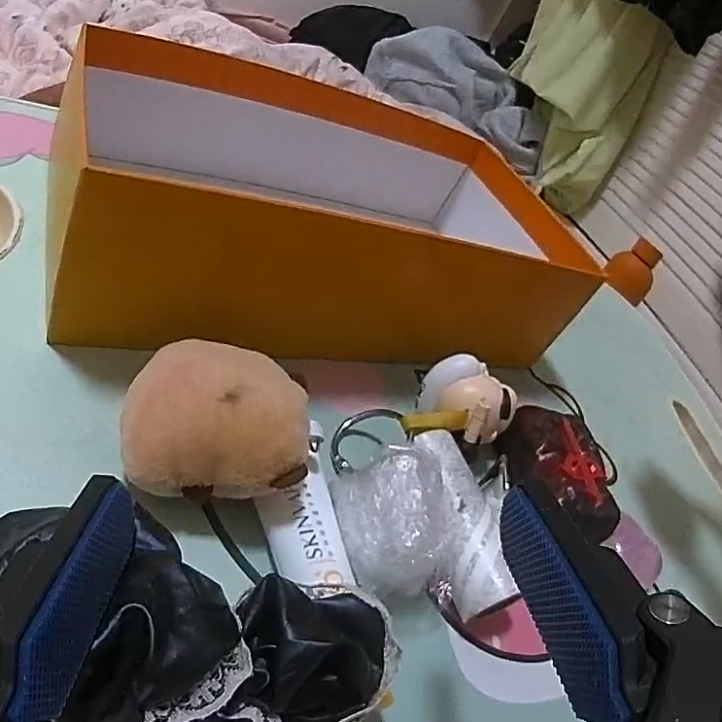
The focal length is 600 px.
Trimming one side off the image so that the tan plush stays in, which side goes, the right or left? Answer in JSON. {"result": "right"}
Which way must the camera pan, left or right, for the tan plush to arrive at the middle of the frame? Answer in JSON. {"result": "left"}
